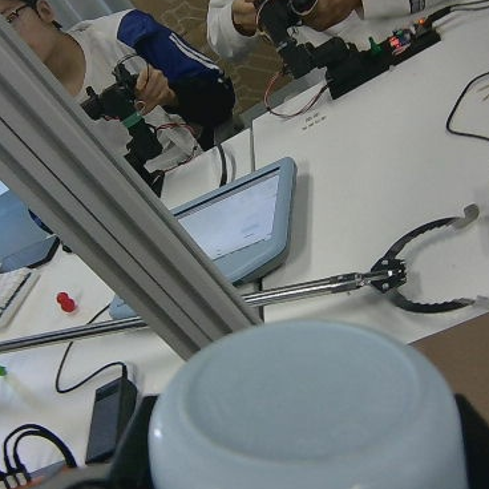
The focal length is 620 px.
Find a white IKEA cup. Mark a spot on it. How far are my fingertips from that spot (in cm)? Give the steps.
Where the fingertips would meet: at (302, 423), depth ≈ 16.0 cm
White IKEA cup: at (304, 419), depth ≈ 11.2 cm
Forward = object depth − fingertip depth = 11.2 − 16.0 = -4.8 cm
Right of the fingertips ≈ -0.3 cm
Down from the fingertips ≈ -1.8 cm
Distance = √(forward² + right² + down²) = √((-4.8)² + (-0.3)² + (-1.8)²) = 5.1 cm
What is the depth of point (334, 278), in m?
0.668
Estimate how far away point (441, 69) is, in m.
1.006
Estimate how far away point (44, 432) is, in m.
0.666
